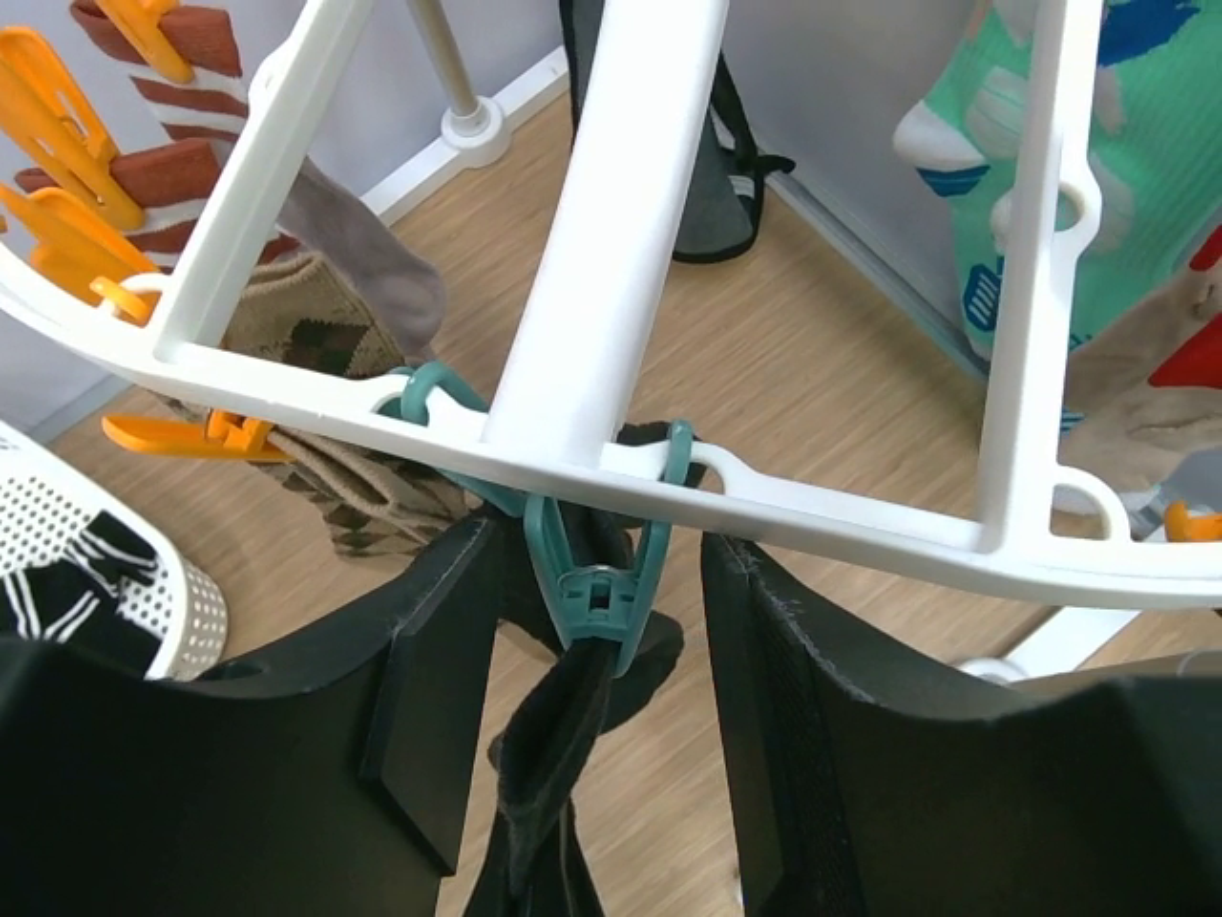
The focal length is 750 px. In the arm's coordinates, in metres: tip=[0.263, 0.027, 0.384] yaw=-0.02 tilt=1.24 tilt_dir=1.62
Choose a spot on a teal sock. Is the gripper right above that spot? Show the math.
Teal sock: pixel (1156, 125)
Where the gripper would land: (612, 561)
Gap right in the image ≈ 0.214 m
Gap up in the image ≈ 0.217 m
Image right, in the arm's axes = (cos(yaw), sin(yaw)) = (cos(-0.02), sin(-0.02)) = (1.000, -0.020)
Image up, in the arm's axes = (-sin(yaw), cos(yaw)) = (0.020, 1.000)
Move = gap right · image right + gap up · image up = 0.214 · (1.000, -0.020) + 0.217 · (0.020, 1.000) = (0.218, 0.213) m
Target = tip + move = (0.263, 0.027) + (0.218, 0.213) = (0.481, 0.240) m
Length of the move = √(0.218² + 0.213²) = 0.305 m
Lined up (within 0.02 m)? 0.305 ≥ 0.02, so no
